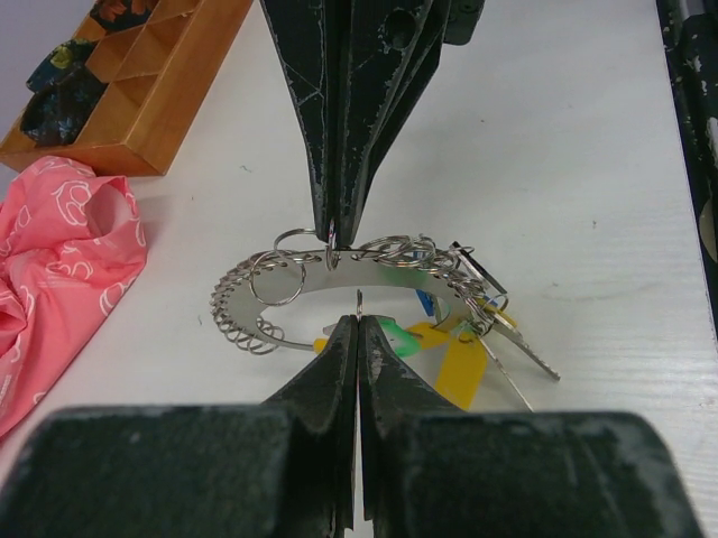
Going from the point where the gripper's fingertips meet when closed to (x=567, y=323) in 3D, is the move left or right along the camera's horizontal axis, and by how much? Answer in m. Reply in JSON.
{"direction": "right", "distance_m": 0.101}

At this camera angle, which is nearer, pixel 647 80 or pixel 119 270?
pixel 647 80

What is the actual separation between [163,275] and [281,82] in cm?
20.6

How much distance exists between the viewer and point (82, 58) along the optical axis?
0.51m

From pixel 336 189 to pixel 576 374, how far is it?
145mm

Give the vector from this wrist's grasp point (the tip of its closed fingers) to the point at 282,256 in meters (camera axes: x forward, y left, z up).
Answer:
(0.018, 0.030, 0.024)

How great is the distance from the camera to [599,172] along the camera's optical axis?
0.792 feet

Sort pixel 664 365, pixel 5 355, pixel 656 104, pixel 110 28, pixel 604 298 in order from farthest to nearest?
pixel 110 28 → pixel 5 355 → pixel 656 104 → pixel 604 298 → pixel 664 365

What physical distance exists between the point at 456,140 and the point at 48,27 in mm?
654

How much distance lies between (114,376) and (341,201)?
28.3 cm

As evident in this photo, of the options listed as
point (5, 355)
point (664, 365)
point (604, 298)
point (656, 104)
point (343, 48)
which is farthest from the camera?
point (5, 355)

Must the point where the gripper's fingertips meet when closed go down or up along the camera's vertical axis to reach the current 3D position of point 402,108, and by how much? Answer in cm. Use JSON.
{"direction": "up", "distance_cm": 7.7}

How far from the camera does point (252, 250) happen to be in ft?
1.07

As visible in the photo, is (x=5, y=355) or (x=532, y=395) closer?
(x=532, y=395)

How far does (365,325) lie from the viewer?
0.432 ft

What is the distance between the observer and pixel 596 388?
0.20m

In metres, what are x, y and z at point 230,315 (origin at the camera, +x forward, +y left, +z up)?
(0.210, 0.065, -0.023)

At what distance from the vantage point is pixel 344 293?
0.28 meters

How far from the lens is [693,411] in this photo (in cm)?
17.9

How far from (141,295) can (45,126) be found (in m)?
0.22

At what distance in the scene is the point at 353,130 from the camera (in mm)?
123

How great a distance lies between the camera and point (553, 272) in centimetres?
22.8

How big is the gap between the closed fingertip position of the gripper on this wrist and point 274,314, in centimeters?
15.5

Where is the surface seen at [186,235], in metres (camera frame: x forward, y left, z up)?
(0.368, 0.151, 0.027)

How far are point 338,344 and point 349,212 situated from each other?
4.9cm

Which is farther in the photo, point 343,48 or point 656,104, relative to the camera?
point 656,104

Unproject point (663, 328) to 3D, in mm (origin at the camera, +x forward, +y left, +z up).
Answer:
(197, -135, -28)
